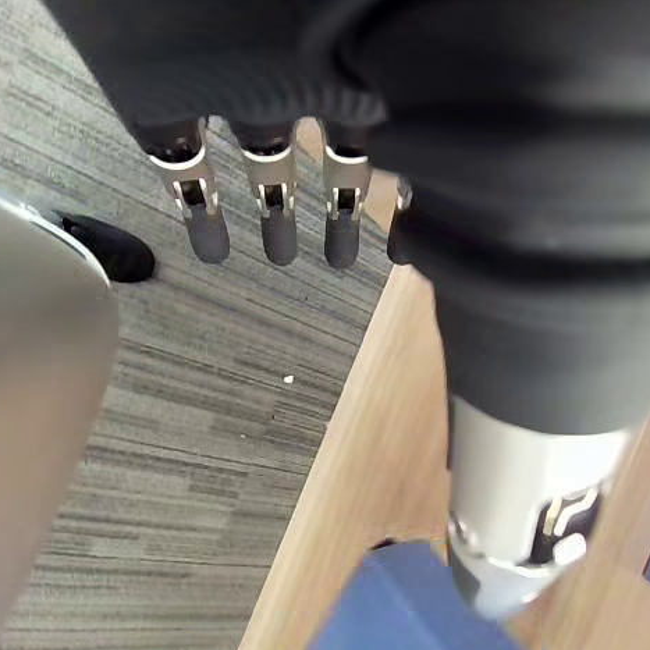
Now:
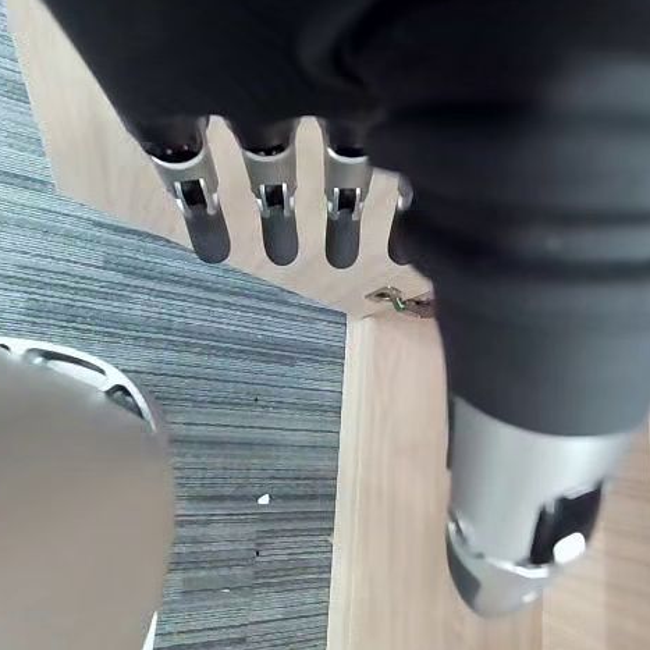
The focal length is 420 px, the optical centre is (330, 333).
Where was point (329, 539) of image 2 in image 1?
[325, 424]
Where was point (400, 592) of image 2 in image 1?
[368, 476]
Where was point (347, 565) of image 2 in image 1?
[335, 446]
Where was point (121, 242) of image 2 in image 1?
hidden
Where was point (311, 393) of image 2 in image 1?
[348, 307]
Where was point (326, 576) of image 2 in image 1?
[314, 449]
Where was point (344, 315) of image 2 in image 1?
hidden
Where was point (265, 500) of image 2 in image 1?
[289, 380]
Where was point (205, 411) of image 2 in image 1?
[264, 294]
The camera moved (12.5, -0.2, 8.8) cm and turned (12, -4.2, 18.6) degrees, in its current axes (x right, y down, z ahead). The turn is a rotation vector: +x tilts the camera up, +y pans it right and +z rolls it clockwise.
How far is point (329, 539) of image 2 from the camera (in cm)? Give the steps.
Match in image 1: (325, 424)
Lens distortion: small
With the camera's turn undone = (325, 424) rotated by (-12, 4.2, -18.6) degrees = (403, 512)
Disparity in x = 403 - 329 = 74 px
Pixels from centre = 403 - 330 = 73 px
Depth = (focal length · move right - pixels from centre · move ahead) / disparity = (420 · 12.5 - 73 · 8.8) / 74 = (5250 - 642.4) / 74 = 4607.6 / 74 = 62.3 cm
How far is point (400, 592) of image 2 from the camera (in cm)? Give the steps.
Match in image 1: (368, 476)
Lens distortion: small
With the camera's turn undone = (368, 476) rotated by (-12, 4.2, -18.6) degrees = (468, 557)
Disparity in x = 468 - 400 = 68 px
Pixels from centre = 468 - 330 = 138 px
Depth = (focal length · move right - pixels from centre · move ahead) / disparity = (420 · 12.5 - 138 · 8.8) / 68 = (5250 - 1214.4) / 68 = 4035.6 / 68 = 59.3 cm
